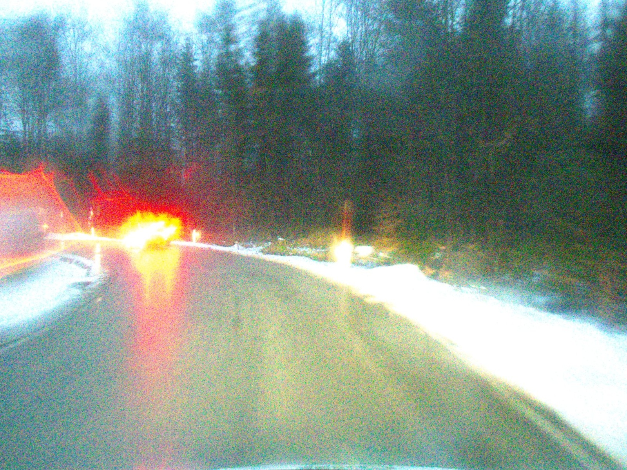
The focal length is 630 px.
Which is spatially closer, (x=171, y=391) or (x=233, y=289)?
(x=171, y=391)

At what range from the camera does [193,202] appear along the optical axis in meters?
72.0

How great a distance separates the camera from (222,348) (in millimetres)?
7955

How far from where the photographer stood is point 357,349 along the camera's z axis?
793cm

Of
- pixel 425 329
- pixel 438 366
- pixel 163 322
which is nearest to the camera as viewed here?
pixel 438 366

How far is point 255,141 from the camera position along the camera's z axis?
53.4 meters

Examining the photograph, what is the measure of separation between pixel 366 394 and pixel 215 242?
4224cm

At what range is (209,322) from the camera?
10.0m

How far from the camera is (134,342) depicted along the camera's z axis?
8.46m

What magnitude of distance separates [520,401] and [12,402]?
4.56 m

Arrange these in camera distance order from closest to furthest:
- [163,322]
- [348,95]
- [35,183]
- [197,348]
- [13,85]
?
[197,348], [163,322], [348,95], [13,85], [35,183]

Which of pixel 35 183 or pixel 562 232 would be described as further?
pixel 35 183

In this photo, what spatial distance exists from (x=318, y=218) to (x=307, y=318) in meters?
39.0

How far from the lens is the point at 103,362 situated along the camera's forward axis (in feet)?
23.9

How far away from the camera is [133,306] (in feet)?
40.5

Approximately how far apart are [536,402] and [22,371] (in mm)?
5276

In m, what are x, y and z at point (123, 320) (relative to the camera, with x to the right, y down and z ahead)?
(-3.10, 1.34, 10.36)

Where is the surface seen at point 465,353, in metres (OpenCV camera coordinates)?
(1.86, 1.38, 7.74)

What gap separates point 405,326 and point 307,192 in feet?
187

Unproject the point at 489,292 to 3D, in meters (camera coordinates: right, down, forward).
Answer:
(5.57, 1.73, 20.03)

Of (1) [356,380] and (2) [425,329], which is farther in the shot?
(2) [425,329]

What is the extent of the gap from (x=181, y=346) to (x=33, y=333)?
2810mm

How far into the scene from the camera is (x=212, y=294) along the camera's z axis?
13.8 meters
